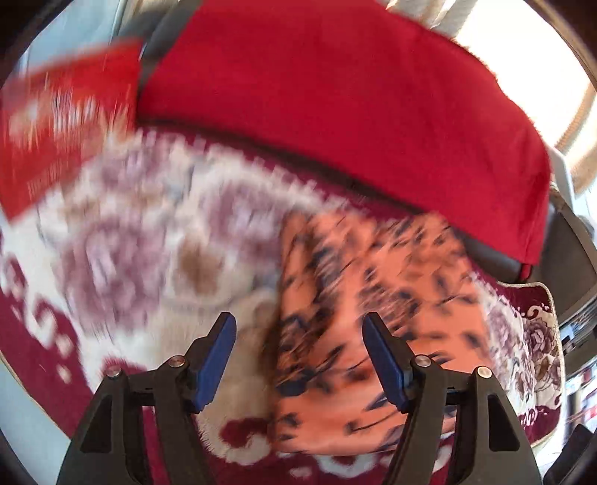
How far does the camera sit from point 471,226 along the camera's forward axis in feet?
1.335

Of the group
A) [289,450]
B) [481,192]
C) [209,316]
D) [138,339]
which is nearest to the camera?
[289,450]

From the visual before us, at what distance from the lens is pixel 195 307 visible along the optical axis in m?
0.160

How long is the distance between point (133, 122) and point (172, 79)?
0.468 feet

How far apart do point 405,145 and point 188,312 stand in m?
0.443

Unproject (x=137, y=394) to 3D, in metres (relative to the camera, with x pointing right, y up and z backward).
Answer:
(-0.058, -0.050, -0.056)

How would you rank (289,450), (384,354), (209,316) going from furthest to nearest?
(209,316) → (289,450) → (384,354)

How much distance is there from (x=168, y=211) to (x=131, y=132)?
24.0cm

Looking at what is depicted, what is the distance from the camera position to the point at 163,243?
181 millimetres

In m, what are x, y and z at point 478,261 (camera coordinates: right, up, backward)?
(0.435, -0.015, -0.427)

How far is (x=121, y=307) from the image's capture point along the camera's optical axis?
0.438ft

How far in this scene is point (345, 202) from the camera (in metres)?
0.346

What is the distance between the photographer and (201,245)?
19.3cm

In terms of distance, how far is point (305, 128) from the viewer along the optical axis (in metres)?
0.364

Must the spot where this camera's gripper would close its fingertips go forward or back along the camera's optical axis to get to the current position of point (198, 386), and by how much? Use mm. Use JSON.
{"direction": "back", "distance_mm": 67}

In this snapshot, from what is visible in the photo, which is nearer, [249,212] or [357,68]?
[249,212]

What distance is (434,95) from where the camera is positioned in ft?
1.097

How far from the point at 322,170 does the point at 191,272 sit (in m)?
0.298

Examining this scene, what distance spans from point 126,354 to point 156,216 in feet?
0.452

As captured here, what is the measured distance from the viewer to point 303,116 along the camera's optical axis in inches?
14.04

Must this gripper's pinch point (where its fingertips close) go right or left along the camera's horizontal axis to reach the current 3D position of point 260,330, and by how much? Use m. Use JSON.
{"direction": "left", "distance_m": 0.030}

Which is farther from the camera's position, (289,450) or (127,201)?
(127,201)

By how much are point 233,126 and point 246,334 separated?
357 millimetres

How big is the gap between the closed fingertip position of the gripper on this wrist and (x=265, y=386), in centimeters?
7.3

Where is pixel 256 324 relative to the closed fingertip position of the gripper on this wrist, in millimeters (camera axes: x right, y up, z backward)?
(-33, -22, -47)

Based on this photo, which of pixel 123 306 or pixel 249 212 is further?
pixel 249 212

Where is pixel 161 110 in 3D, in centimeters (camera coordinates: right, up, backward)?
(-27.5, 29.3, -33.3)
